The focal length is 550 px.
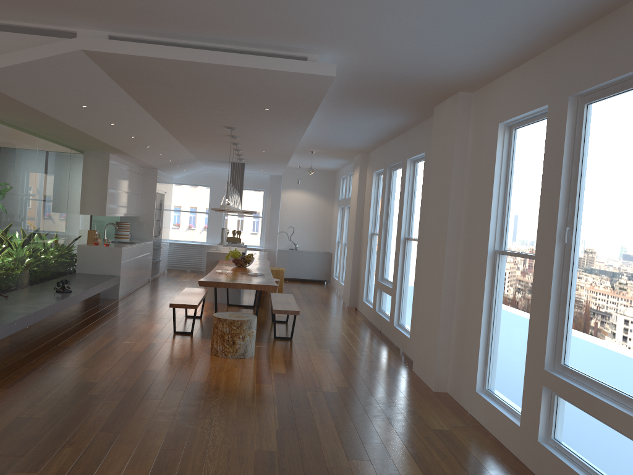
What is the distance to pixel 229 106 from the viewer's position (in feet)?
17.9

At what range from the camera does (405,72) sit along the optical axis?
4.42 m

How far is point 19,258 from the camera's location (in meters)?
6.49

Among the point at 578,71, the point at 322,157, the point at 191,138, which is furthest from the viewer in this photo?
the point at 322,157

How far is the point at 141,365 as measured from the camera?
200 inches

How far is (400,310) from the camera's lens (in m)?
6.98

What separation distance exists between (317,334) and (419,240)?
1.90m

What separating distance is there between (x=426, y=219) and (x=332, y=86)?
1.62 meters

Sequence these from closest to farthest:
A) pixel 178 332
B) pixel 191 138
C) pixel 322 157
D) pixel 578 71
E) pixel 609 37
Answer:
pixel 609 37 < pixel 578 71 < pixel 178 332 < pixel 191 138 < pixel 322 157

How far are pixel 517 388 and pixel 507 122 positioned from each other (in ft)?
6.50

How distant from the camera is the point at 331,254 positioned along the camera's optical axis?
13.1 metres

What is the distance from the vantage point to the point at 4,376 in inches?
176

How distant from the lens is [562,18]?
10.2 feet

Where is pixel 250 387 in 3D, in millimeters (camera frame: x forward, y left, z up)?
(4682, 568, -1280)

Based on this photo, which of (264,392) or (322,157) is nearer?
(264,392)

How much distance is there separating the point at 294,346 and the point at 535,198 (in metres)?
3.40

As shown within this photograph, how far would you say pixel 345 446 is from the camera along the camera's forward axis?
141 inches

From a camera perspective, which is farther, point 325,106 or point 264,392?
point 325,106

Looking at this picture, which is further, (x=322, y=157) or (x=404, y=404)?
(x=322, y=157)

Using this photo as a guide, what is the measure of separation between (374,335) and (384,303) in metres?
0.71

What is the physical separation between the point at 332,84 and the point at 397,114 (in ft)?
4.40

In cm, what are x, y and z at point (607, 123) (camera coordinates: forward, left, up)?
(306, -163, 64)

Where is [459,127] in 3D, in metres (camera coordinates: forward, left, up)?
(4.90, -1.28, 0.98)
